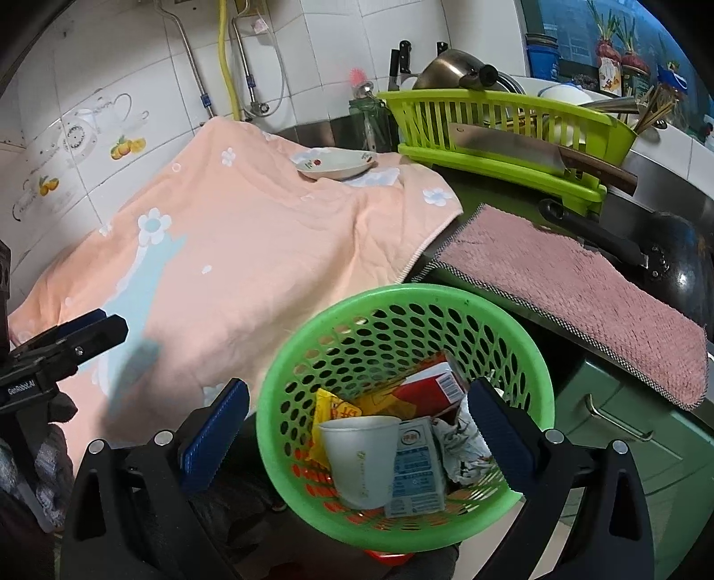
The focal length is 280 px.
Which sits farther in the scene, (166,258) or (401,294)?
(166,258)

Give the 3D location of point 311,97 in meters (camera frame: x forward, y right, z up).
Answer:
(0.624, -0.128, 0.596)

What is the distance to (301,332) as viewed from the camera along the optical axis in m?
0.29

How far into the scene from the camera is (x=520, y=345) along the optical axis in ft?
0.76

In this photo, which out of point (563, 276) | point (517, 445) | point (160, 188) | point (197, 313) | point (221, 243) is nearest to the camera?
point (517, 445)

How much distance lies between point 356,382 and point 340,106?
28.60 inches

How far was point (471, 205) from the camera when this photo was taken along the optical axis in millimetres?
362

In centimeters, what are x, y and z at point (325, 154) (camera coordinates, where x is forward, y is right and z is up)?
(62.9, -7.6, 38.3)

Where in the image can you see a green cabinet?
(625, 428)

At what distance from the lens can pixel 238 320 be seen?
0.934 ft

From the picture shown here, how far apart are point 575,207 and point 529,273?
0.674ft

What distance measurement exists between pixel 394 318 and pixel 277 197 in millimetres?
349

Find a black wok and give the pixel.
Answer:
(678, 263)

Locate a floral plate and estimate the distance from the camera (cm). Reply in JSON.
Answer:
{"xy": [335, 163], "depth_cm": 61.0}

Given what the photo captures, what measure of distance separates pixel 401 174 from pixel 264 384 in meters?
0.38

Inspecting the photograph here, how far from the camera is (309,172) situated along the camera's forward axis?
53.3 centimetres

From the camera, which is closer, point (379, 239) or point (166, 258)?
point (379, 239)

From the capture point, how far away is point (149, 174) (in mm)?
497

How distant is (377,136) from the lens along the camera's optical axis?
645mm

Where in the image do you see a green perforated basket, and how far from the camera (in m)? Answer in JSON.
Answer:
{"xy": [402, 293], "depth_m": 0.316}

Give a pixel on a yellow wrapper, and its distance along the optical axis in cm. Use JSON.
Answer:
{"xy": [335, 411], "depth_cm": 29.8}

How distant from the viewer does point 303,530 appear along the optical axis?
1.711ft

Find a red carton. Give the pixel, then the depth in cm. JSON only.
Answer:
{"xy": [429, 388], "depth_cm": 28.8}
